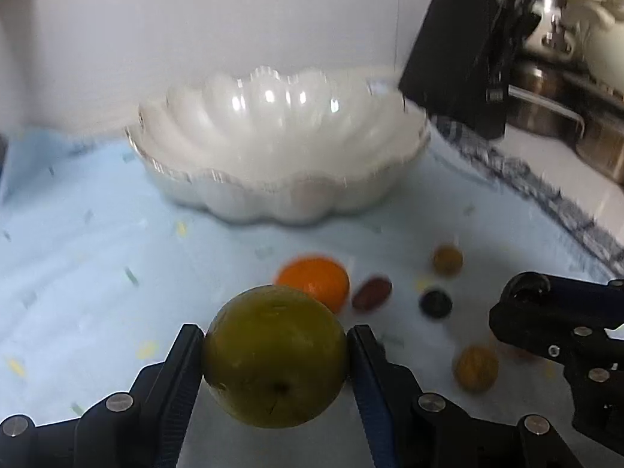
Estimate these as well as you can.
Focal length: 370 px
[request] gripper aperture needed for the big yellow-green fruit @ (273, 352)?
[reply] Probably around 1.7 inches.
